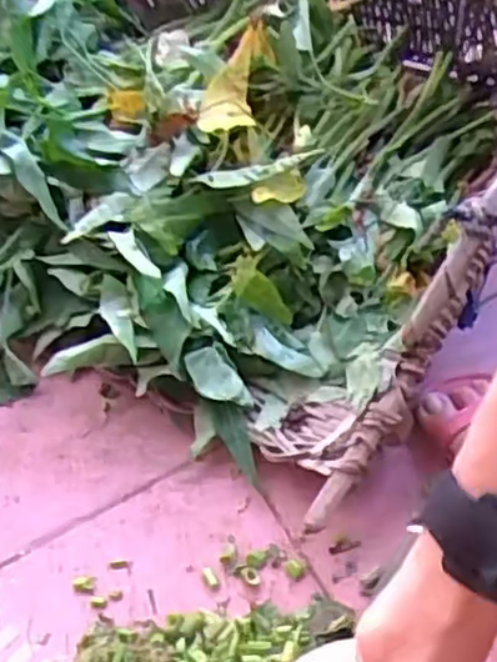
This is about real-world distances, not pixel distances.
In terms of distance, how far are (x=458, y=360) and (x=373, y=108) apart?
203mm

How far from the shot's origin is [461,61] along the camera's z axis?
76.8 cm

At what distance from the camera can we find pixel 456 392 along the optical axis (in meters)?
0.594

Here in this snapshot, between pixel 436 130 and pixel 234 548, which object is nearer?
pixel 234 548

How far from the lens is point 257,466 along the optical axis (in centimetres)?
59.4

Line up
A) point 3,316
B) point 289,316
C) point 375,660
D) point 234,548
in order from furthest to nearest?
point 3,316, point 289,316, point 234,548, point 375,660

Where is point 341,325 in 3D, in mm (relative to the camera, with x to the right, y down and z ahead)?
(67, -4, 613)

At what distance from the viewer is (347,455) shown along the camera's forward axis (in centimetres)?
53.2

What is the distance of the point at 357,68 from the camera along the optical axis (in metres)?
0.679

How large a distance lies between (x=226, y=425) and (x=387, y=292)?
147 mm

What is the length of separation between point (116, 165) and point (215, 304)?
0.139 m

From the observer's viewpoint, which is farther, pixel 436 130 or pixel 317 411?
pixel 436 130

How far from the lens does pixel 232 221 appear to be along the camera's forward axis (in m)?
0.642

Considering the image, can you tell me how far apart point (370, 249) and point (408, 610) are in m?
0.361

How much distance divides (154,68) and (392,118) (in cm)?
19.5

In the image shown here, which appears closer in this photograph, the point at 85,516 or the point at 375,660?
the point at 375,660

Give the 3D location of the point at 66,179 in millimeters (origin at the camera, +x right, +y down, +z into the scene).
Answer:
(-135, -112, 677)

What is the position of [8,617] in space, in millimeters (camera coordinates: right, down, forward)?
(-157, 189, 566)

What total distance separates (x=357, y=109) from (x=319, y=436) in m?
0.259

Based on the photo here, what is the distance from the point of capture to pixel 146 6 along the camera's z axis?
0.812m

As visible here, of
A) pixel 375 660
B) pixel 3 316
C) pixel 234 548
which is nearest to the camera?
pixel 375 660

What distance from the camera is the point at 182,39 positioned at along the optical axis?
0.762 m

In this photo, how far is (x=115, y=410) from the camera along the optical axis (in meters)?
0.650
